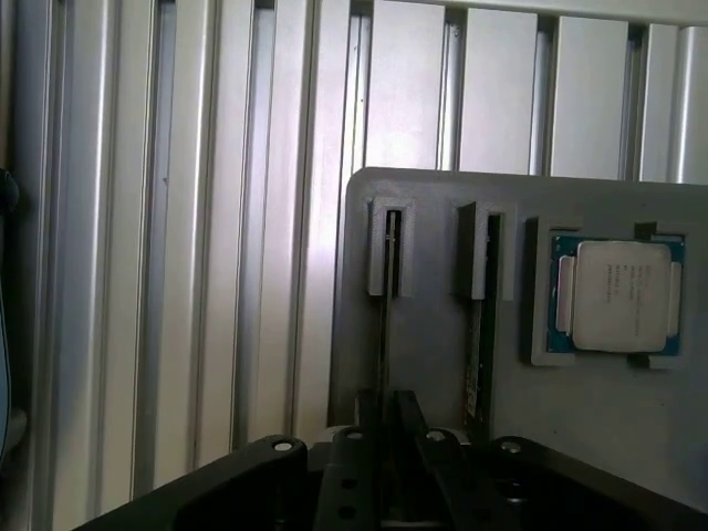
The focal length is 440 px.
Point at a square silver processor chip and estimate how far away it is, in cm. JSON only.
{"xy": [623, 277], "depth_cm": 16.5}
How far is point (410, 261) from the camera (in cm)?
15.3
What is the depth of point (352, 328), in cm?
17.8
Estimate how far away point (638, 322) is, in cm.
16.6
